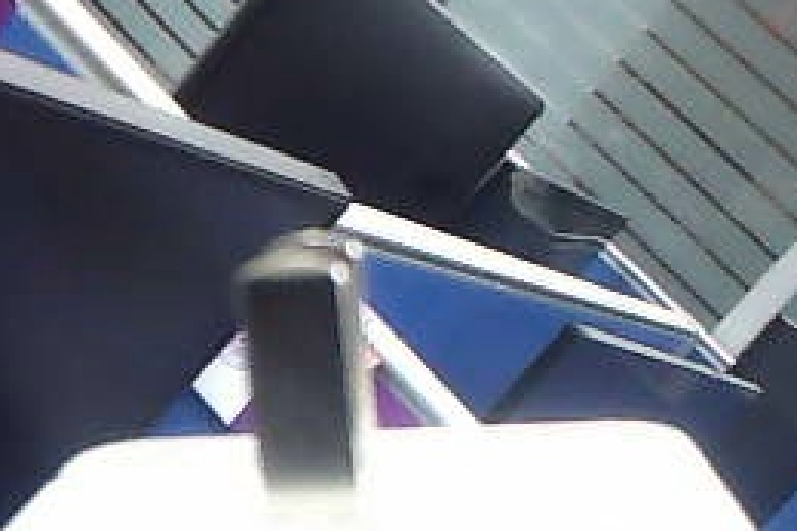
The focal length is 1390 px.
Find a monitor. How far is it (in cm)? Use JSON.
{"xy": [335, 69], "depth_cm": 121.7}
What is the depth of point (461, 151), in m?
1.312
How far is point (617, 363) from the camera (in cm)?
104.2
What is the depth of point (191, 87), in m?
1.176
